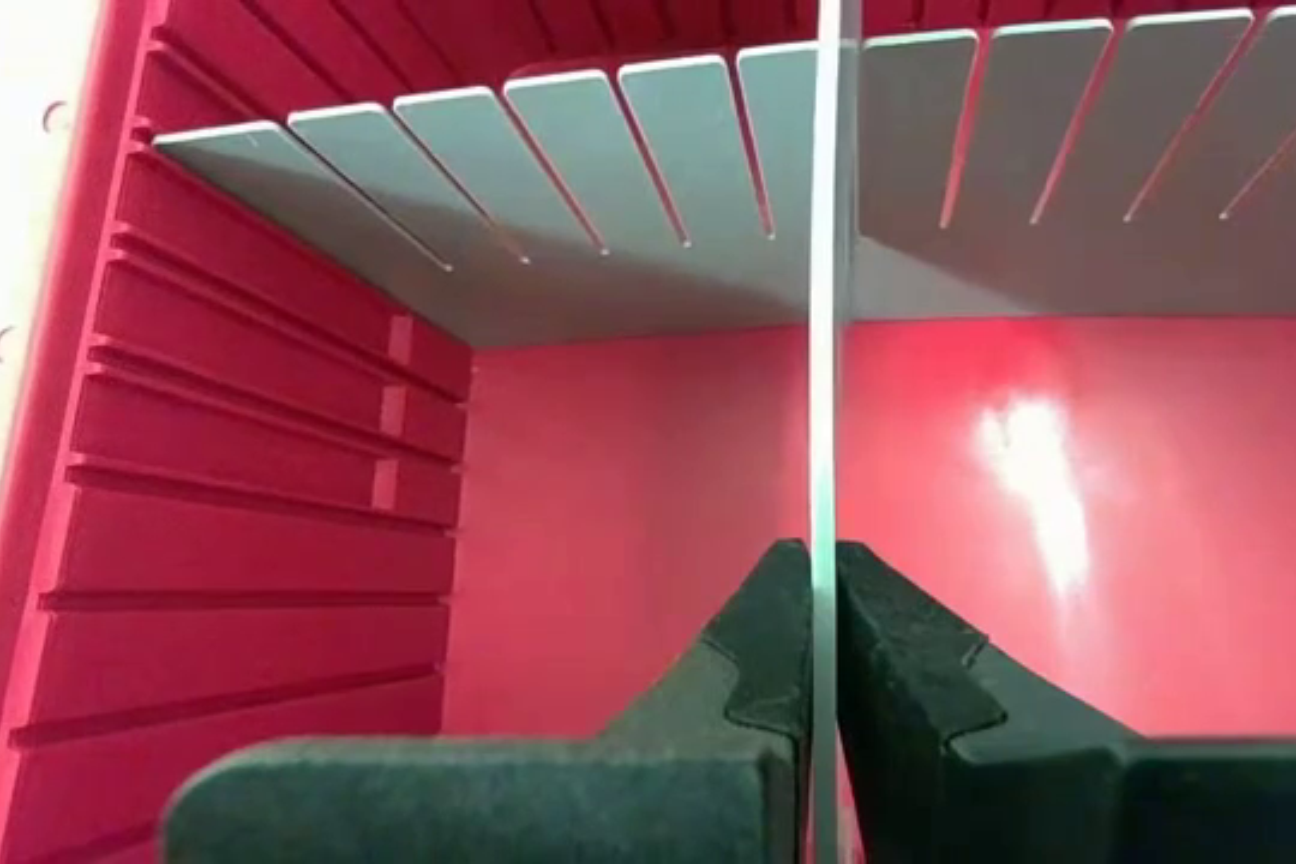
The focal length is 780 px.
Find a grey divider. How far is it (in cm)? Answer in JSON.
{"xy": [255, 164], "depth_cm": 22.1}
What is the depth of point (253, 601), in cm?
24.6
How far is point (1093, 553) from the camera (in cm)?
33.1
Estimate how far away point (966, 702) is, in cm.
6.2
